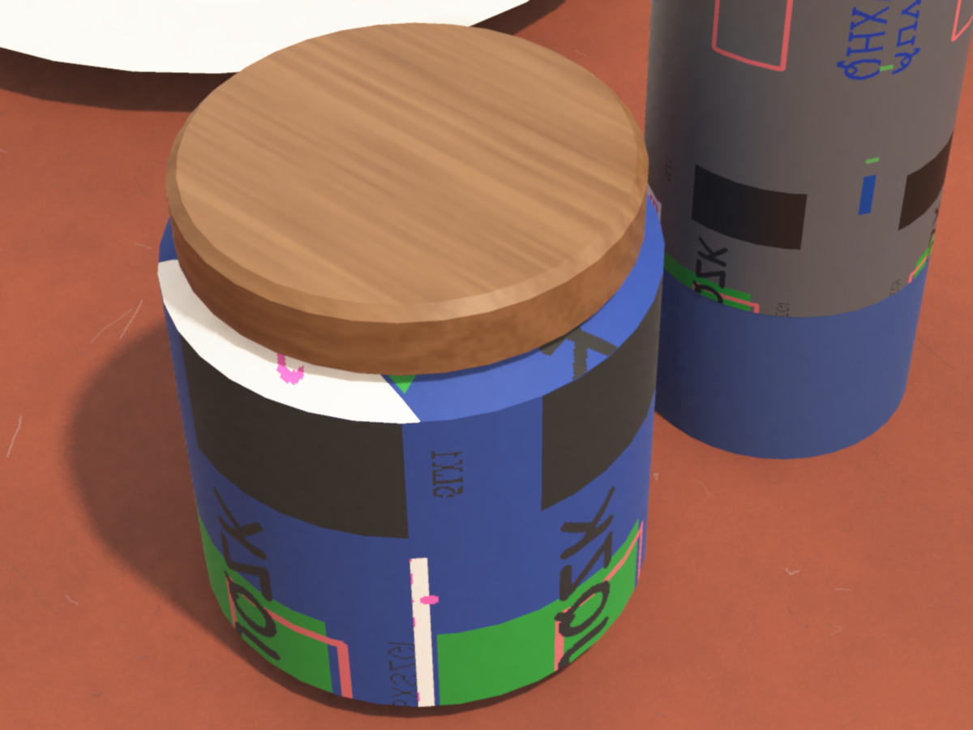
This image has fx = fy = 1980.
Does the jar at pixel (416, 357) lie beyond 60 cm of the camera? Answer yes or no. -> no
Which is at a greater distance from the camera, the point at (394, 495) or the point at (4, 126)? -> the point at (4, 126)
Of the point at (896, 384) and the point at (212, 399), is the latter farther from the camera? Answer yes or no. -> no
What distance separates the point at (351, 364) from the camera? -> 30.9 cm
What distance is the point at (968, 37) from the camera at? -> 36.2 cm
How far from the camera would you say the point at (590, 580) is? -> 35.7 cm
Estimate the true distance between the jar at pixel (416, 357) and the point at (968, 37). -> 12.8 cm
